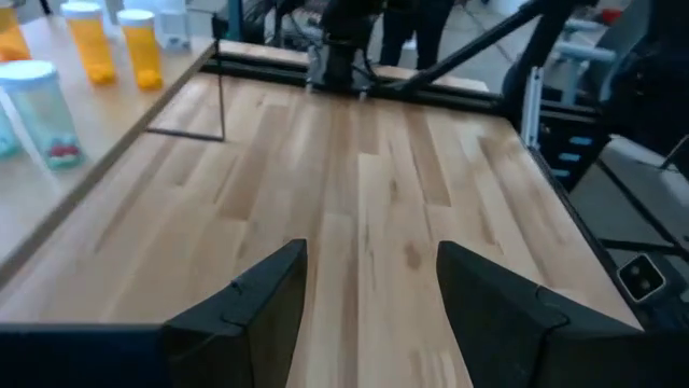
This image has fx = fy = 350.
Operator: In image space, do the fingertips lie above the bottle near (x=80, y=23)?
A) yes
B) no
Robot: B)
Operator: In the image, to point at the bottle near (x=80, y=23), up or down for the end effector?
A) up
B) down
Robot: A)
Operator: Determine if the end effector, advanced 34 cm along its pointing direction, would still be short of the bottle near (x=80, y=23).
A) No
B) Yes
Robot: A)
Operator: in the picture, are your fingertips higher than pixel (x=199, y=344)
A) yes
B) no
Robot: A)
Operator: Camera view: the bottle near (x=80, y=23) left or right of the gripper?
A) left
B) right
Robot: A)
